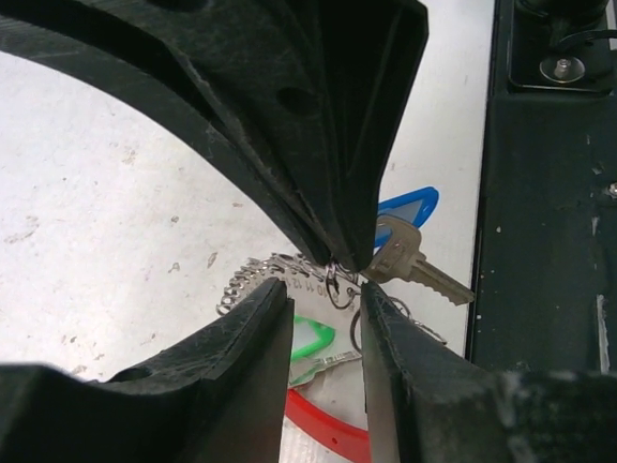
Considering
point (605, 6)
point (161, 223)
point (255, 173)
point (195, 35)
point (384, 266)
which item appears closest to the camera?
point (195, 35)

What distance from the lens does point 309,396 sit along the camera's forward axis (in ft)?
0.784

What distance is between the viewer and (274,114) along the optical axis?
0.089 m

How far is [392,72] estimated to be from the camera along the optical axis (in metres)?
0.119

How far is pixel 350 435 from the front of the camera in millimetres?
219

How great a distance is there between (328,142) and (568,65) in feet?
0.999

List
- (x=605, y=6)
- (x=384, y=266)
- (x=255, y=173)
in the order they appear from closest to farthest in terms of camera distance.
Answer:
(x=255, y=173) < (x=384, y=266) < (x=605, y=6)

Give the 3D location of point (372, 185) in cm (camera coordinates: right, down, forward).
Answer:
(1.9, -1.3, 13.4)

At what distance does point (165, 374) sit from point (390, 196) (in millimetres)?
238

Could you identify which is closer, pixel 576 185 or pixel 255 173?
pixel 255 173

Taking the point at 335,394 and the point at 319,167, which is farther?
the point at 335,394

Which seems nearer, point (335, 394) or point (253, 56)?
point (253, 56)

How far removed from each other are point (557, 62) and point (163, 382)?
35.6cm

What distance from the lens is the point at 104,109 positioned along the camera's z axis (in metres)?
0.391

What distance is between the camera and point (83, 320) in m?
0.287

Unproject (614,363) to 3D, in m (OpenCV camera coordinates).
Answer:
(0.152, 0.066, 0.218)

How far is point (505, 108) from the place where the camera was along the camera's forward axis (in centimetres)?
31.7

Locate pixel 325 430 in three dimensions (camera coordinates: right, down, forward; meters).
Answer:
(0.008, 0.096, 0.222)

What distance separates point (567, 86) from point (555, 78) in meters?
0.010

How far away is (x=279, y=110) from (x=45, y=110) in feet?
1.284

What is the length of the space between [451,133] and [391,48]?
0.218m

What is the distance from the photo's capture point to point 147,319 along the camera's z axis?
0.279 m

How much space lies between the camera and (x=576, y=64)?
32.1 cm
